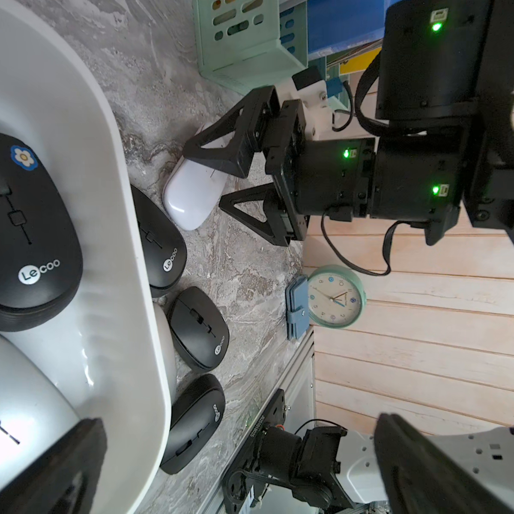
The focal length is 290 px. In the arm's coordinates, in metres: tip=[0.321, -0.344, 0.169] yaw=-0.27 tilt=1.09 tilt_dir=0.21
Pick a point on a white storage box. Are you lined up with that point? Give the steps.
White storage box: pixel (120, 249)
Where the gripper would land if it went straight down: (23, 349)
Offset right in the image ≈ 0.025 m
Offset up in the image ≈ 0.055 m
Image right, in the arm's axes = (cos(yaw), sin(yaw)) = (cos(-0.27), sin(-0.27)) = (0.964, -0.267)
Image up, in the arm's axes = (-sin(yaw), cos(yaw)) = (0.267, 0.964)
Move = offset right · image right + offset up · image up = 0.025 · (0.964, -0.267) + 0.055 · (0.267, 0.964) = (0.039, 0.046) m
Target = tip + move = (0.321, -0.344) + (0.039, 0.046) = (0.360, -0.298) m
Distance to move = √(0.039² + 0.046²) = 0.060 m
Lined up (within 0.02 m)? 0.060 ≥ 0.02, so no
